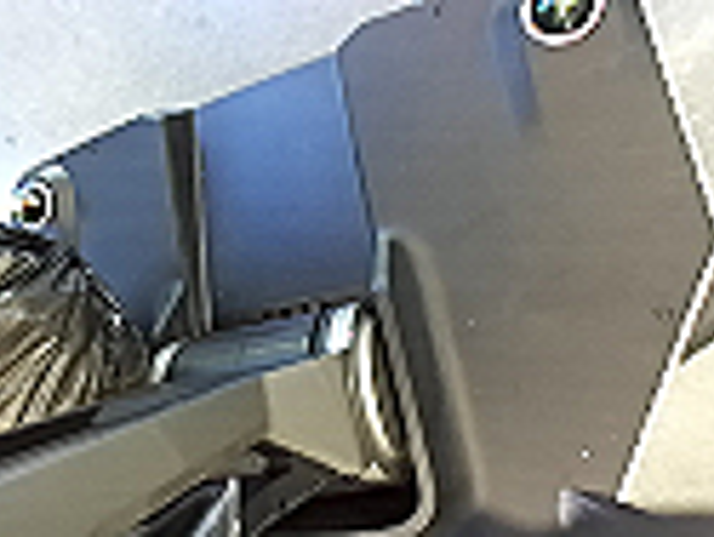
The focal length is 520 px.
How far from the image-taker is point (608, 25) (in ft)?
1.227

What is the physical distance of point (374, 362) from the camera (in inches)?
13.96

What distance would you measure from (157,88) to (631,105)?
0.567 m

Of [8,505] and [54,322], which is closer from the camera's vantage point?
[8,505]

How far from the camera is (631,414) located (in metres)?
0.362

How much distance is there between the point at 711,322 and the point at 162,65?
0.621m

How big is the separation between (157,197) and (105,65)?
11.70 inches

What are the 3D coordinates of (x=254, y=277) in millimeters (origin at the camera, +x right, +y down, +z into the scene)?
(-102, 9, 506)

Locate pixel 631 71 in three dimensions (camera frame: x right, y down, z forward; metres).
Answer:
(0.191, -0.138, 0.370)

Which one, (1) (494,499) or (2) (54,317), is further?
(1) (494,499)

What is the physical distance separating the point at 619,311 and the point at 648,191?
0.280ft

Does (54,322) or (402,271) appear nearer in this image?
(54,322)

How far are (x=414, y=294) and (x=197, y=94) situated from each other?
42.7 centimetres

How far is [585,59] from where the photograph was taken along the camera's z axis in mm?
379

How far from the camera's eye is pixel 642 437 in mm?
359

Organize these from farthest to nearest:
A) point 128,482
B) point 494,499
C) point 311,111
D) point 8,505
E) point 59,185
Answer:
point 59,185 → point 311,111 → point 494,499 → point 128,482 → point 8,505

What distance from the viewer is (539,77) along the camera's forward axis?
388 millimetres

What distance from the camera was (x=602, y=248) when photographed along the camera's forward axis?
37.4 centimetres

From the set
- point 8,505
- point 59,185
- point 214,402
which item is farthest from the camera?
point 59,185

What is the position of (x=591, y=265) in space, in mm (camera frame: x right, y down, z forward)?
(165, -2, 375)

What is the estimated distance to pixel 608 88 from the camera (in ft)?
1.230

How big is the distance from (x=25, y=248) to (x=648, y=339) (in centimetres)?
41.2

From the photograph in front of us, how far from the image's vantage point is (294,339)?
13.79 inches
